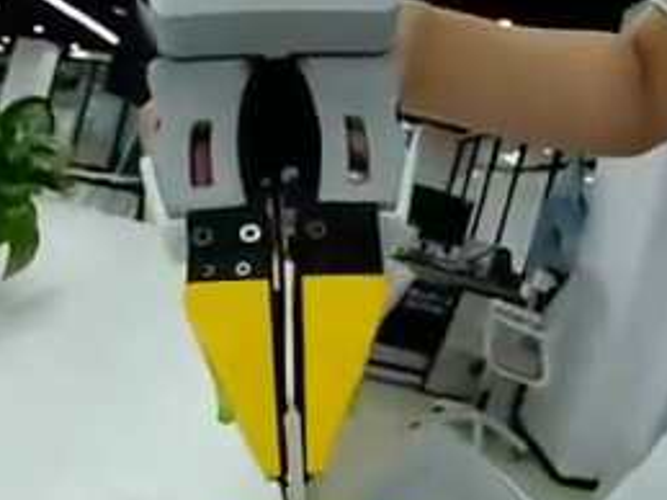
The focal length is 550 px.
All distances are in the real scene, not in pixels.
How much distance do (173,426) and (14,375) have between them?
190mm

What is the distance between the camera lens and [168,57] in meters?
0.163

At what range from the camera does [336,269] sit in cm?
13.1

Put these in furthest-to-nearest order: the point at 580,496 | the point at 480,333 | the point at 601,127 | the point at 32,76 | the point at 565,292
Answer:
the point at 32,76 > the point at 480,333 > the point at 565,292 > the point at 580,496 > the point at 601,127

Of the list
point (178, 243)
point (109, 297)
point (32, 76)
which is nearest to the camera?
point (178, 243)

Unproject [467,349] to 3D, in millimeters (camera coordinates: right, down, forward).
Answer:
(808, 585, 3156)

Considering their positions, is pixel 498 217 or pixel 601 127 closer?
pixel 601 127

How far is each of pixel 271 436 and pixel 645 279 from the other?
239.9 cm

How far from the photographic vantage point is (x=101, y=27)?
4539 mm

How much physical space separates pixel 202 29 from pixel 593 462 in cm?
251.7

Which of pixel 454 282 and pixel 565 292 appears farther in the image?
pixel 454 282

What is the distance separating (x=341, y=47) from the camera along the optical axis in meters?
0.168

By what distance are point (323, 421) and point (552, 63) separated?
269 mm

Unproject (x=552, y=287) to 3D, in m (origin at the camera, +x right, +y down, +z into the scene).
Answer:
(1.213, 0.193, 2.833)

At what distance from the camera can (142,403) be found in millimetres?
556

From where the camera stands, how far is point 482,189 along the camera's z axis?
4608 millimetres

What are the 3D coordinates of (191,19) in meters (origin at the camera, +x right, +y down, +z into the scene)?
(-0.041, -0.070, 0.150)

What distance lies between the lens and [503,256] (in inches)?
135.58

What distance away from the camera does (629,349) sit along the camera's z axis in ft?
6.728

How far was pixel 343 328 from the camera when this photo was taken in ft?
0.403

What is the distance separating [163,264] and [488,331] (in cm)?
191.0

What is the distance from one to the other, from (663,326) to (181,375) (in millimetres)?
1957

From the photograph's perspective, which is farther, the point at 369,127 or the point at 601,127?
the point at 601,127
